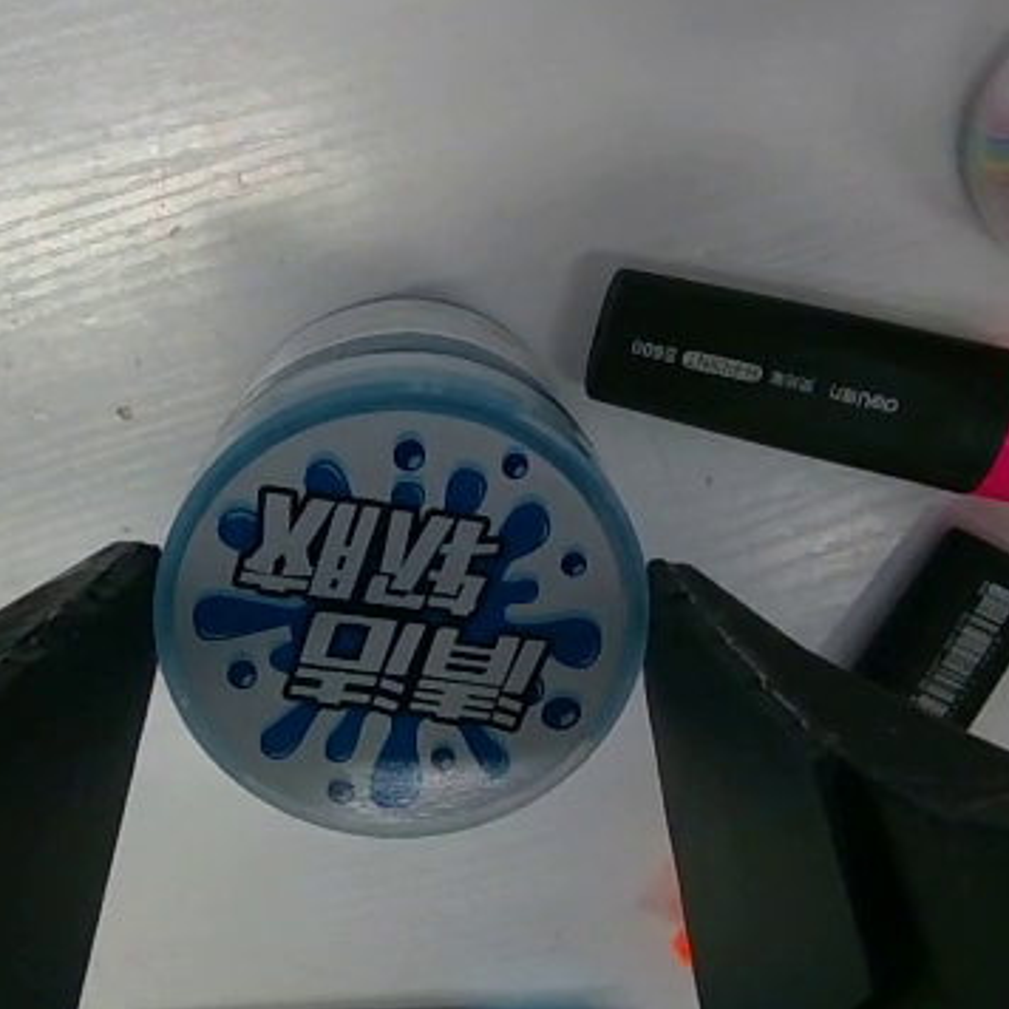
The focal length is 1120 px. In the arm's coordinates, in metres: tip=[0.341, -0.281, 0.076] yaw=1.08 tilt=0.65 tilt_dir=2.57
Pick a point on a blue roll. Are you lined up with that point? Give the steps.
Blue roll: pixel (401, 644)
Going straight down, the gripper lands at: (396, 579)
Gap right in the picture ≈ 0.000 m
Gap up in the picture ≈ -0.004 m
Picture right, in the arm's axes = (cos(yaw), sin(yaw)) = (cos(1.08), sin(1.08)) = (0.471, 0.882)
Picture up, in the arm's axes = (-sin(yaw), cos(yaw)) = (-0.882, 0.471)
Move = gap right × picture right + gap up × picture up = 0.000 × (0.471, 0.882) + (-0.004) × (-0.882, 0.471) = (0.004, -0.002) m
Goal = tip + move = (0.341, -0.281) + (0.004, -0.002) = (0.345, -0.283) m
Length of the move = √(0.004² + (-0.002)²) = 0.004 m
Lined up (within 0.02 m)? 0.004 < 0.02, so yes
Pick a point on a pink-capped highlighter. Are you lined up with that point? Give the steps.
Pink-capped highlighter: pixel (882, 395)
Going straight down, the gripper lands at: (396, 579)
Gap right in the picture ≈ 0.086 m
Gap up in the picture ≈ 0.017 m
Picture right, in the arm's axes = (cos(yaw), sin(yaw)) = (cos(1.08), sin(1.08)) = (0.471, 0.882)
Picture up, in the arm's axes = (-sin(yaw), cos(yaw)) = (-0.882, 0.471)
Move = gap right × picture right + gap up × picture up = 0.086 × (0.471, 0.882) + 0.017 × (-0.882, 0.471) = (0.026, 0.084) m
Goal = tip + move = (0.341, -0.281) + (0.026, 0.084) = (0.367, -0.197) m
Length of the move = √(0.026² + 0.084²) = 0.088 m
Lined up (within 0.02 m)? 0.088 ≥ 0.02, so no
